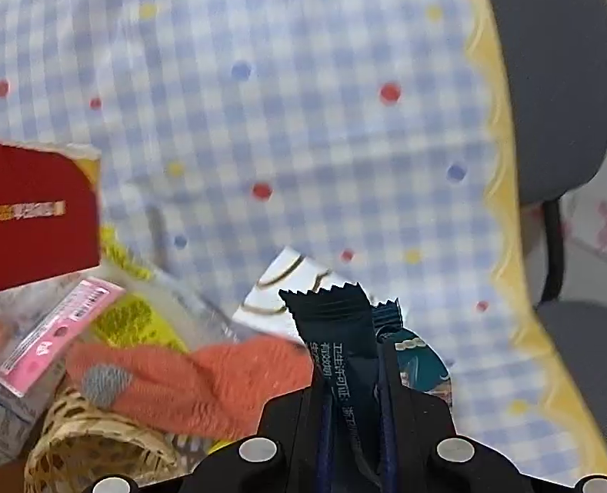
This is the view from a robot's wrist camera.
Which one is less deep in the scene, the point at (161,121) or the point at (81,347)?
point at (81,347)

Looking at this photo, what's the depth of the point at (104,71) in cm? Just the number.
35.6

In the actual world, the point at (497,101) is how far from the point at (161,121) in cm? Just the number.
27.4

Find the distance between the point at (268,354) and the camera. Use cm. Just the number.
32.4

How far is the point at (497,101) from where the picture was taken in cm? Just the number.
34.9

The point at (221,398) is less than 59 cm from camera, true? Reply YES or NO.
YES.

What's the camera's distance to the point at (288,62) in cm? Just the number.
35.4

